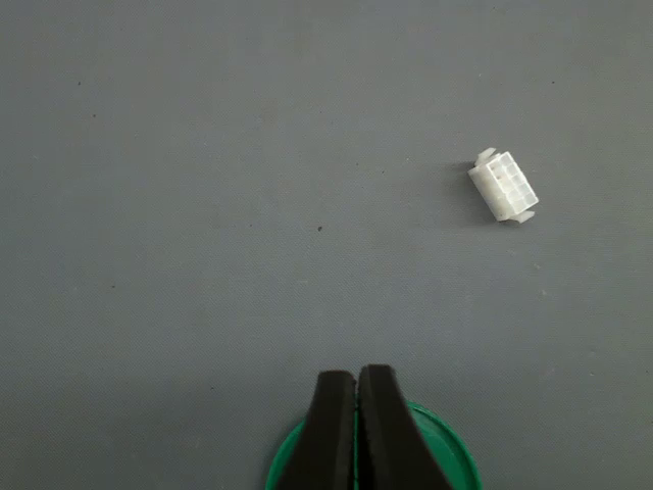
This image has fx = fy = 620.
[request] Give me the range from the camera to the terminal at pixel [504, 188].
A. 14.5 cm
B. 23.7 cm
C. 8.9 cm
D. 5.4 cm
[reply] B.
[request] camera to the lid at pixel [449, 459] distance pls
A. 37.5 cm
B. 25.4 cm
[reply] B.
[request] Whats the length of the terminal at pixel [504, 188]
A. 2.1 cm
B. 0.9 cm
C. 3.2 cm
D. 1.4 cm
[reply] C.
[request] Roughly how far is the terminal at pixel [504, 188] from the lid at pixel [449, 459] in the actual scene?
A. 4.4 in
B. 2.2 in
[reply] A.
